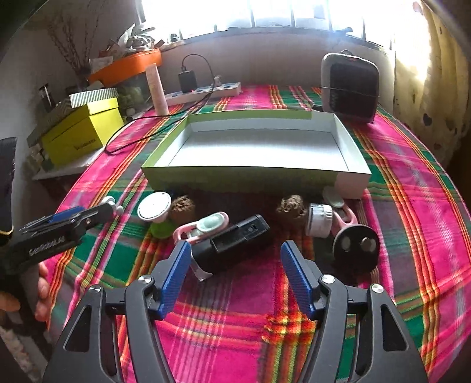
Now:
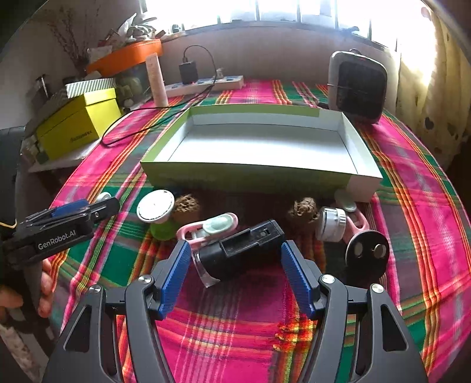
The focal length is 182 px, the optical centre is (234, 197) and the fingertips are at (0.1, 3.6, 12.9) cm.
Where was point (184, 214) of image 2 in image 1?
[180, 213]
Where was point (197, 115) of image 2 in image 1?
[195, 122]
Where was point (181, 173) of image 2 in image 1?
[179, 177]
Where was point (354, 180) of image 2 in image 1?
[341, 177]
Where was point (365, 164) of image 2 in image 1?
[356, 161]
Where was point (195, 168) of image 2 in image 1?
[192, 171]
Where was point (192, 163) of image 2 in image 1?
[190, 166]
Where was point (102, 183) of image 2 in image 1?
[106, 188]
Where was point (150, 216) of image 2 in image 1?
[149, 215]
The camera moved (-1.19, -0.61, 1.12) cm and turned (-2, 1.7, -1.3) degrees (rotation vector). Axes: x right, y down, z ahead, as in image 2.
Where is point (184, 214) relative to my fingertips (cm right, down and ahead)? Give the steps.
Match in image 1: (180, 213)
Lens distortion: small
Corrected for the turn = (180, 213) rotated by (2, -1.7, 1.3) degrees = (174, 205)
Parallax in x = 174 − 184 = -10 px
Pixels from centre = 174 − 234 = -60 px
Depth = (focal length × move right − pixels from centre × move ahead) / parallax = (182 × (-1.19) − (-60) × 1.12) / (-10) = (-216.58 − (-67.2)) / (-10) = -149.38 / (-10) = 14.9 cm
Right of the camera ≈ -4.3 cm
Down from the camera ≈ 1.4 cm
From the fingertips = (right, down, depth) − fingertips = (-4.3, 1.4, 14.9) − (0.1, 3.6, 12.9) = (-4.4, -2.2, 2.0) cm
Would the fingertips close on that exact spot? no
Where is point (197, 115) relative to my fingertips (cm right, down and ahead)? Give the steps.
Match in image 1: (195, 122)
Lens distortion: small
Corrected for the turn = (195, 122) rotated by (2, -1.7, 1.3) degrees = (190, 113)
Parallax in x = 190 − 197 = -7 px, too small to triangulate
Depth by eye ≈ 26.8 cm
Right of the camera ≈ -5.9 cm
Down from the camera ≈ -13.3 cm
From the fingertips = (right, down, depth) − fingertips = (-5.9, -13.3, 26.8) − (0.1, 3.6, 12.9) = (-6.0, -16.9, 13.9) cm
Would the fingertips close on that exact spot? no
